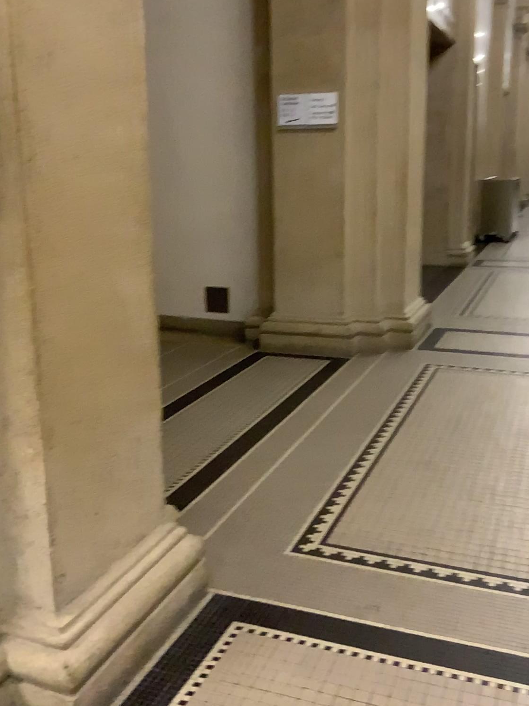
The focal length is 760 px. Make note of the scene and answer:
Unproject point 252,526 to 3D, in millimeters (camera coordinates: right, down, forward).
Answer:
(-45, 658, 2934)

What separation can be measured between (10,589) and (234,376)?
311cm

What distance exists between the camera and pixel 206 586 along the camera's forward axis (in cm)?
252

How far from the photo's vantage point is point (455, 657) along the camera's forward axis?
2.15 m

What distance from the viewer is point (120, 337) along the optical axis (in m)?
2.10

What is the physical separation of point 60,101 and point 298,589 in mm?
1648

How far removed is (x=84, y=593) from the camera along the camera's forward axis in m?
2.02

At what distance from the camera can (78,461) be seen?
1.95 metres

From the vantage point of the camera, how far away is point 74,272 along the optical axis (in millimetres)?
1864

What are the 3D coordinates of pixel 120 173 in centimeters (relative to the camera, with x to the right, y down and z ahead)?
(-38, -48, 201)

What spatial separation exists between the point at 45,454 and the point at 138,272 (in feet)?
1.86

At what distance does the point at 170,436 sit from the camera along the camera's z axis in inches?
154

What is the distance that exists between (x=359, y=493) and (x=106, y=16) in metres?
2.09

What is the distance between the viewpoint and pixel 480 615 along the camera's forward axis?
234 cm

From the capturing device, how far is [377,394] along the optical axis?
4.52 m

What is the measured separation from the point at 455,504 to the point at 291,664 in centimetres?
118

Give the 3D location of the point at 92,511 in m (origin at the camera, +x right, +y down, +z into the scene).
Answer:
(-0.45, 0.41, 2.03)
